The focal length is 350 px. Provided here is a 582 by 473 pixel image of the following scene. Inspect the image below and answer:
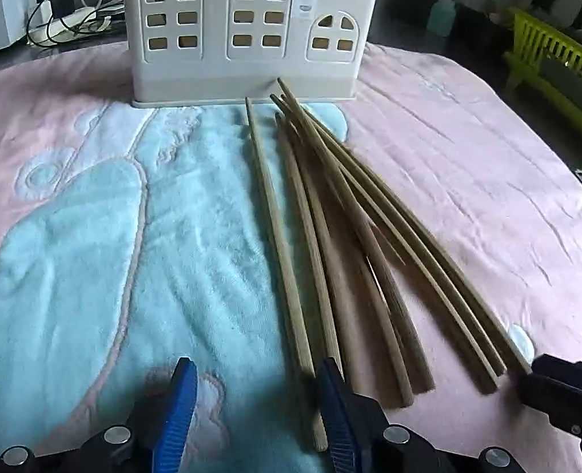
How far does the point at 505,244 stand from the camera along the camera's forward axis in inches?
7.92

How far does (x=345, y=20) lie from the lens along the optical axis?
0.24 m

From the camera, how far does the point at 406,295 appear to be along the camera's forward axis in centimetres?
16.1

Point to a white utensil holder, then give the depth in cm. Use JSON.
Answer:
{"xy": [243, 16], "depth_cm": 21.8}

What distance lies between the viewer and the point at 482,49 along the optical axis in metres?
0.76

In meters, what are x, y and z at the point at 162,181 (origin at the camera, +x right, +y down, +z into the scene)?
(-0.072, -0.033, 0.190)

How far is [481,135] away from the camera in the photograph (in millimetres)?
311

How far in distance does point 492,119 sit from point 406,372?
0.35 metres

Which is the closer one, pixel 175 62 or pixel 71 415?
pixel 71 415

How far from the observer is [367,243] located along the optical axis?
167mm

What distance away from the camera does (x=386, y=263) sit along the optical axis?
16.1 cm

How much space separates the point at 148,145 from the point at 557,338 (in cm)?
28.3

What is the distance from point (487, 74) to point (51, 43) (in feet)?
2.78

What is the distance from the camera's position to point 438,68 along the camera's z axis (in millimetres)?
449

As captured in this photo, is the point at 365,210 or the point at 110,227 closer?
the point at 110,227

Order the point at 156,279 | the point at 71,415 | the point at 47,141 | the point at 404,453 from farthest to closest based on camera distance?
1. the point at 47,141
2. the point at 156,279
3. the point at 71,415
4. the point at 404,453

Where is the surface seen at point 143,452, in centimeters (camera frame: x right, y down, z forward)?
(-3.2, 4.7, 6.2)

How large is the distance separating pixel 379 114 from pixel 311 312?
0.21 metres
